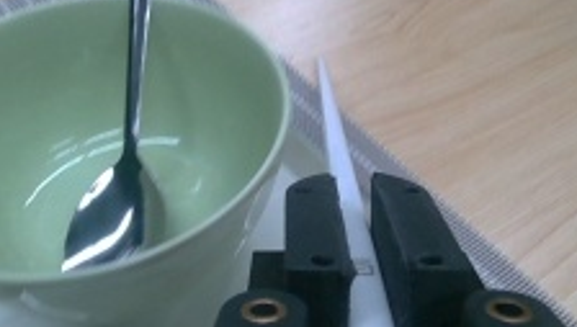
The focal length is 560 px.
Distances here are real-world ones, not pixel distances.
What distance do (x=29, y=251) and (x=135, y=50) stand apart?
8.1 cm

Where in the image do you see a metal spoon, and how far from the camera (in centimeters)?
(137,50), 20.5 centimeters

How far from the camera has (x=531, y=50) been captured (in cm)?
30.3

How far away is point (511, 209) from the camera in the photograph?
23.2cm

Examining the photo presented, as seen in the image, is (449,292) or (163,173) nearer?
(449,292)

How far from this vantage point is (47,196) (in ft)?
0.689

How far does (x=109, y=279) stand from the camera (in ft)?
0.439

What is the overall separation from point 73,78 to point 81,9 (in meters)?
0.026

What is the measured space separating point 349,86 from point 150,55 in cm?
10.5

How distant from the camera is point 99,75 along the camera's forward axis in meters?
0.216

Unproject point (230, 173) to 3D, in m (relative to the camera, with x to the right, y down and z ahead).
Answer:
(-0.022, 0.004, 0.211)

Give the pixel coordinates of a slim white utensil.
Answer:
(336, 153)

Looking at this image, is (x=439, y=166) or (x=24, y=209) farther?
(x=439, y=166)

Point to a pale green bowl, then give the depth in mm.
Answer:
(9, 140), 203 mm

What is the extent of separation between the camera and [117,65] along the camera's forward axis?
21.7cm

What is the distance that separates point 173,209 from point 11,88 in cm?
7.2

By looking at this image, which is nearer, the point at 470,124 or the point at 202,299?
the point at 202,299

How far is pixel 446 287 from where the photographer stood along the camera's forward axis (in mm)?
74

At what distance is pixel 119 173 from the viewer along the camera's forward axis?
0.645 feet

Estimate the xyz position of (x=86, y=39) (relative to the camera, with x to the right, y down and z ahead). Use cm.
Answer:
(-7.5, -4.6, 21.0)
